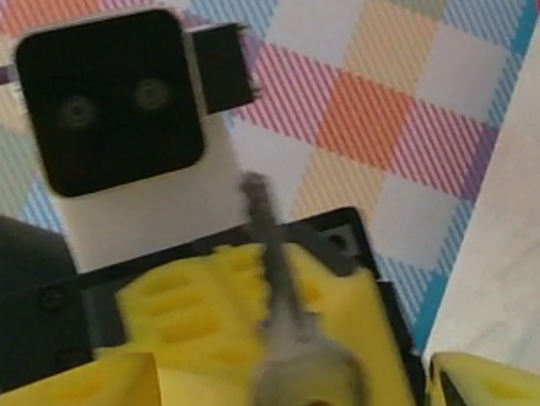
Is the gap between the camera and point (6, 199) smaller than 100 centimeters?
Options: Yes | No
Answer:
Yes
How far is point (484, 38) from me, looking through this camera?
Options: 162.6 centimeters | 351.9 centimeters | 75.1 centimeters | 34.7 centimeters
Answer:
75.1 centimeters
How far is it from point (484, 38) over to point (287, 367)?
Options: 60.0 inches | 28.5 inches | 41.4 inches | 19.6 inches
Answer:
28.5 inches
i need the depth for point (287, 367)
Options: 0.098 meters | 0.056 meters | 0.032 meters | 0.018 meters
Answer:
0.098 meters
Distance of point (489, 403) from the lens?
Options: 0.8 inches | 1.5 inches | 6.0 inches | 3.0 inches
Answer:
3.0 inches
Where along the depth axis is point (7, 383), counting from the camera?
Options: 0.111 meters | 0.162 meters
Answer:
0.162 meters
